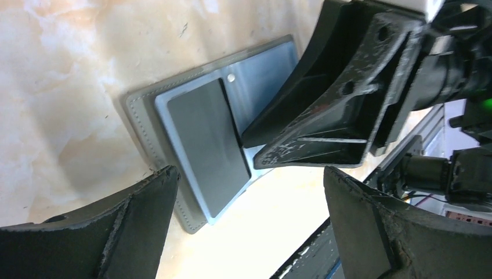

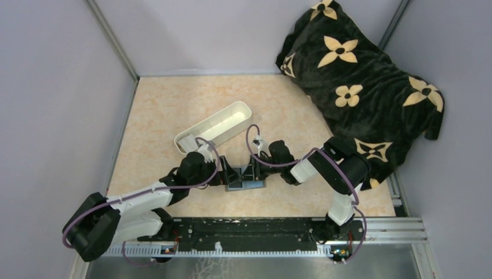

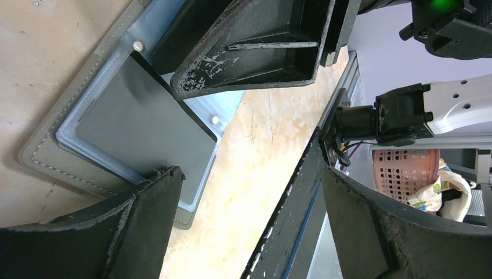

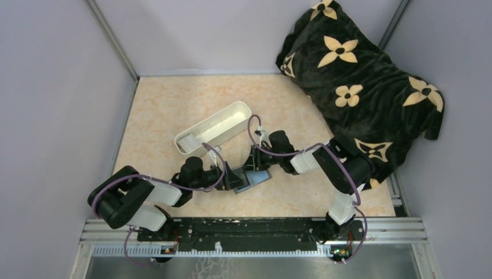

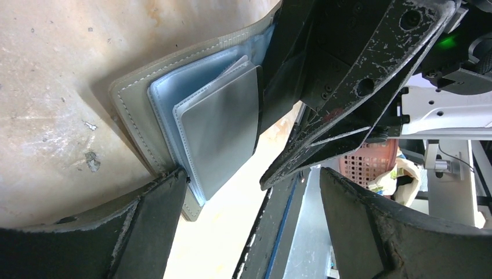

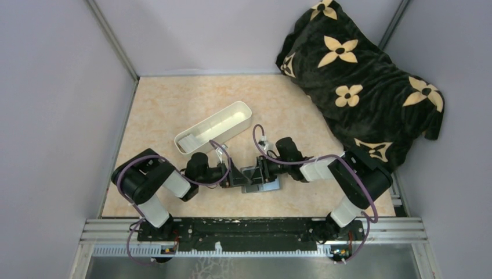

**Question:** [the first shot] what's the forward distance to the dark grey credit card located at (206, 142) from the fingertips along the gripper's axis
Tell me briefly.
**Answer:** 31 millimeters in the pointing direction.

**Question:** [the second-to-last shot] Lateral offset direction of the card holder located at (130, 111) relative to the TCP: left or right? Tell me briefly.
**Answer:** left

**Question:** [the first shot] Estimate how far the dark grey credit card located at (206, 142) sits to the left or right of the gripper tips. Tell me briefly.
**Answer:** Looks like 31 millimeters to the left.

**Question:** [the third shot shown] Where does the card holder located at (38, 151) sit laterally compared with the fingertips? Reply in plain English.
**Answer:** Roughly 89 millimeters to the left for the card holder located at (38, 151).

